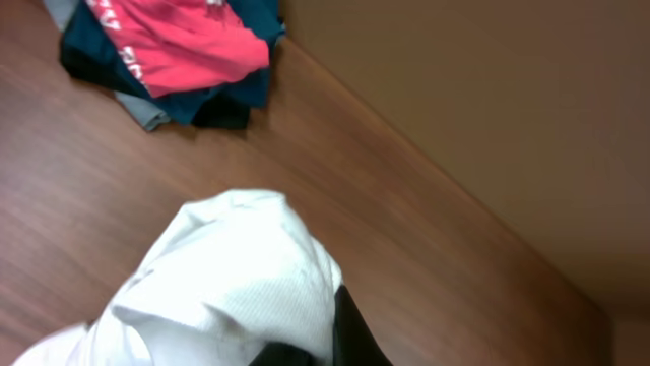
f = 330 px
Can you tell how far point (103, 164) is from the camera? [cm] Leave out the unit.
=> 44.2
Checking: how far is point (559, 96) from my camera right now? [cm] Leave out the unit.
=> 48.9
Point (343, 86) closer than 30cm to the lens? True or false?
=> False
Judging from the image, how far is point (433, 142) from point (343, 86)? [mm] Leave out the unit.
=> 222
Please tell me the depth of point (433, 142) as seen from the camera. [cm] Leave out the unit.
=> 69.7
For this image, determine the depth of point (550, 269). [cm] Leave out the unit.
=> 84.0
